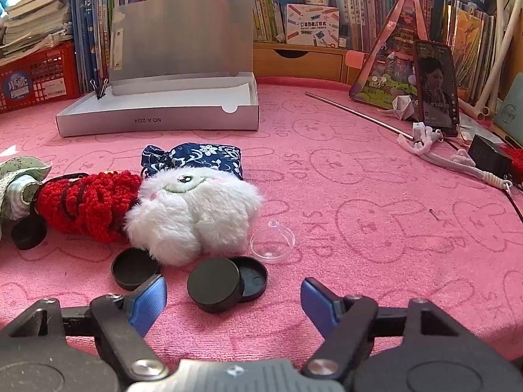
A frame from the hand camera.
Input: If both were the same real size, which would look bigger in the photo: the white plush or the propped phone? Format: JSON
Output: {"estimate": "the white plush"}
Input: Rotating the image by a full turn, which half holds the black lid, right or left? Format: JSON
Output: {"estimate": "left"}
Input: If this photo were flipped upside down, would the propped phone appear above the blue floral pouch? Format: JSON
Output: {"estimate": "no"}
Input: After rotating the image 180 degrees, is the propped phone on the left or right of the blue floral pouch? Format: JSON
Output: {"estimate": "left"}
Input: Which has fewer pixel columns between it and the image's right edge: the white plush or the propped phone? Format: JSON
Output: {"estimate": "the propped phone"}
